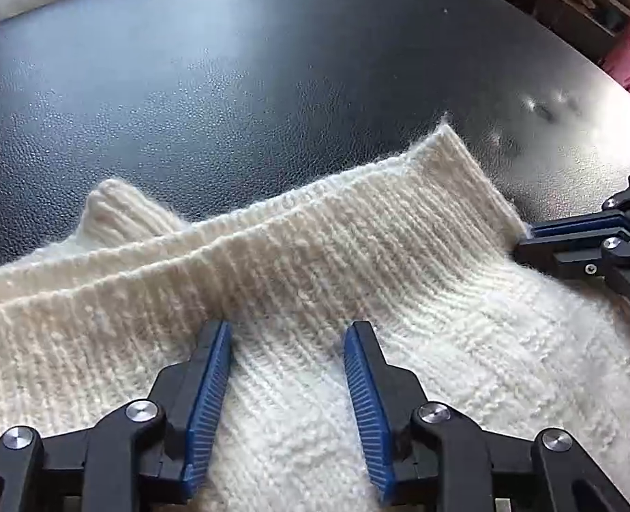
Relative to the camera, the cream sweater at (300, 397) sits at a depth of 120 millimetres.
From the viewpoint of this photo, the black table at (218, 70) is 215 millimetres away.
The range offset of point (405, 146) beyond point (113, 260) is 83 millimetres.
Compared with point (322, 504), point (121, 178) is farther from the lens by 63 millimetres.
The depth of point (56, 170) is 156 millimetres.
From the viewpoint of this photo, point (271, 65) is 229 millimetres away.
